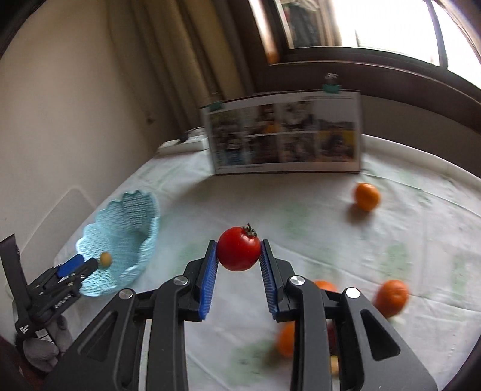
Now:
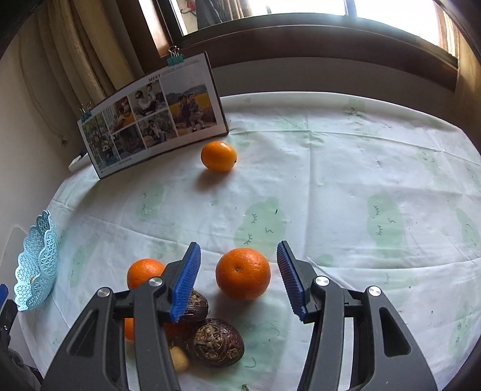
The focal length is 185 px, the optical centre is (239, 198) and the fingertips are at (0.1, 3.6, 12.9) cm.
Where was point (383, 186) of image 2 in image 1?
[461, 248]
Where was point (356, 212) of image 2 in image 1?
[446, 264]
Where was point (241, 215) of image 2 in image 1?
[383, 253]
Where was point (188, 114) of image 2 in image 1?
[332, 144]
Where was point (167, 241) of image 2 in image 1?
[324, 264]
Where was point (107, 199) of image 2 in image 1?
[231, 200]
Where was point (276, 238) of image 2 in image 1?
[405, 275]
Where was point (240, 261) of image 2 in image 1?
[399, 290]
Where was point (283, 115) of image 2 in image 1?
[402, 168]
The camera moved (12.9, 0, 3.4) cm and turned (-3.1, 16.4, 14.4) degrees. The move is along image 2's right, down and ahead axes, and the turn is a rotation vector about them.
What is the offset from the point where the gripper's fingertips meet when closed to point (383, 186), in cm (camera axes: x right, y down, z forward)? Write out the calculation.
Match in image 1: (461, 248)
Lens distortion: too large to triangulate
Depth ≈ 15.7 cm
Right of the camera ≈ 15.8 cm
Down from the camera ≈ -1.4 cm
From the fingertips = (right, down, depth) − fingertips = (15.8, -1.4, 15.7) − (0.1, 3.6, 12.9) = (15.7, -5.0, 2.8) cm
Between the fingers? no
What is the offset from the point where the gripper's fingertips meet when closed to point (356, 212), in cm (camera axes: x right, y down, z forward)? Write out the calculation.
Match in image 1: (446, 264)
Lens distortion: too large to triangulate
Depth ≈ 14.9 cm
Right of the camera ≈ 11.1 cm
Down from the camera ≈ 1.3 cm
From the fingertips = (right, down, depth) − fingertips = (11.1, 1.3, 14.9) − (0.1, 3.6, 12.9) = (11.0, -2.3, 2.0) cm
Between the fingers? no
